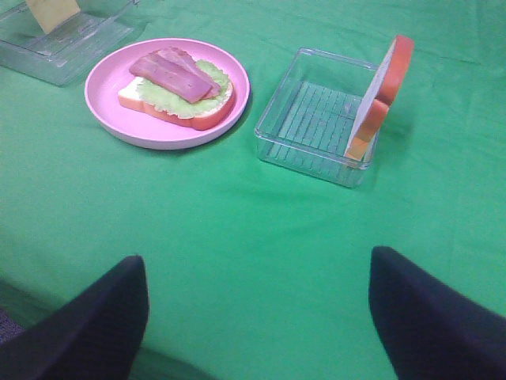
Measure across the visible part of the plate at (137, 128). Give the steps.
Real size ≈ 20.3 cm
Opposite edges: (84, 93), (249, 93)
Size in pixels = 249 − 84 = 165 px
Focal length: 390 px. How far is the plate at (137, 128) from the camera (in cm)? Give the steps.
Distance = focal length × real size ÷ size in pixels = 390 × 20.3 ÷ 165 = 48.0 cm
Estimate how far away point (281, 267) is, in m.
0.381
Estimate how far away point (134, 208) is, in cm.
41.5
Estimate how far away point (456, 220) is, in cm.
43.0
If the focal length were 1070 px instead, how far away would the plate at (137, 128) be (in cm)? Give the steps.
Distance = focal length × real size ÷ size in pixels = 1070 × 20.3 ÷ 165 = 131.6 cm
